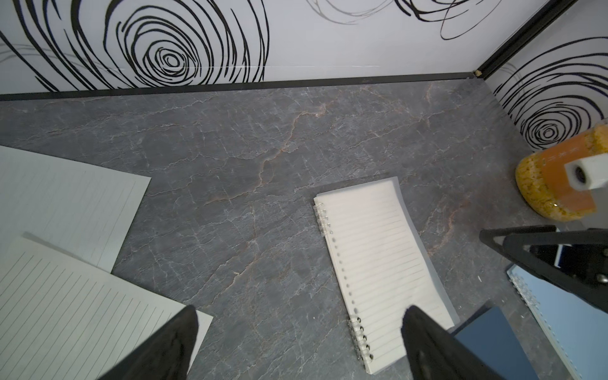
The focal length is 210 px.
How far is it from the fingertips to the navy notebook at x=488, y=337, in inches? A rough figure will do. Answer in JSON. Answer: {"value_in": 14}
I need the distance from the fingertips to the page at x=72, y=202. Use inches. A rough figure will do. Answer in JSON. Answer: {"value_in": 12}
